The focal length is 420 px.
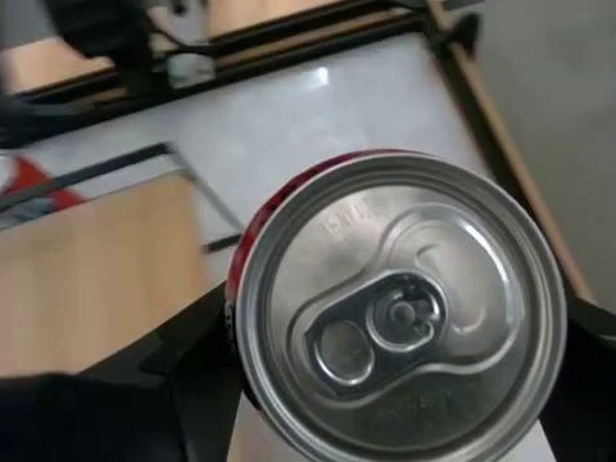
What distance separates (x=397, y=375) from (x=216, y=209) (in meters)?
0.440

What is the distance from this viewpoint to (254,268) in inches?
2.92

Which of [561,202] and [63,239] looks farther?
[561,202]

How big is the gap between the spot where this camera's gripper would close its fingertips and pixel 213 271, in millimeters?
365

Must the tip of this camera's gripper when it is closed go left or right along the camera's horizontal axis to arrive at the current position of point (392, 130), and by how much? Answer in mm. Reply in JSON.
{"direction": "right", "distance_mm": 81}

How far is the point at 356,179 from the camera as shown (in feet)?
0.234

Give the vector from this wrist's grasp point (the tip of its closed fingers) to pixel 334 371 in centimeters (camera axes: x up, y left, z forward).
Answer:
(-0.5, 1.5, -4.0)

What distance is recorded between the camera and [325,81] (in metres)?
0.535

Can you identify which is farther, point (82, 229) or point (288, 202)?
point (82, 229)

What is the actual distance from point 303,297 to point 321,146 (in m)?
0.440

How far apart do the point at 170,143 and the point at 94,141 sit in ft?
0.357

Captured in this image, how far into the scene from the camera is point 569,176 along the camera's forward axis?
1.237 meters

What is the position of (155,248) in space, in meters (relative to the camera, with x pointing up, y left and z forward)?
(-0.012, 0.110, 0.312)

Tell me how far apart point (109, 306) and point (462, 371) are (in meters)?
0.286

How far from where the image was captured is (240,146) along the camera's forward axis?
0.518m

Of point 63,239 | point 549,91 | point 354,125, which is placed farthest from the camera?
point 549,91

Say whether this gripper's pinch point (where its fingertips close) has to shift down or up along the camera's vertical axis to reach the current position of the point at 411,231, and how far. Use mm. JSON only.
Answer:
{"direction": "up", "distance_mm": 18}

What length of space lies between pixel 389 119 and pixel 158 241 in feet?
1.011

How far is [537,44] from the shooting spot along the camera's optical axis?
1.453m

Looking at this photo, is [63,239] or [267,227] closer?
[267,227]

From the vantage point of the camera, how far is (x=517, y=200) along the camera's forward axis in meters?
0.410

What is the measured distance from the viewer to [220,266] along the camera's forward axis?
455 millimetres

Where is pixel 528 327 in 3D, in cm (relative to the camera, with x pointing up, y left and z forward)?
(-1.6, -3.7, 6.7)

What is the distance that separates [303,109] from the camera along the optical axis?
52.4cm

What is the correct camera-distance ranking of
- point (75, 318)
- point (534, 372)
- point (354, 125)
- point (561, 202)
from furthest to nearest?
1. point (561, 202)
2. point (354, 125)
3. point (75, 318)
4. point (534, 372)

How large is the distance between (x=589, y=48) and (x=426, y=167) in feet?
5.856

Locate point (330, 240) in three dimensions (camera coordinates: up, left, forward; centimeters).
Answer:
(-0.2, -0.4, 7.1)
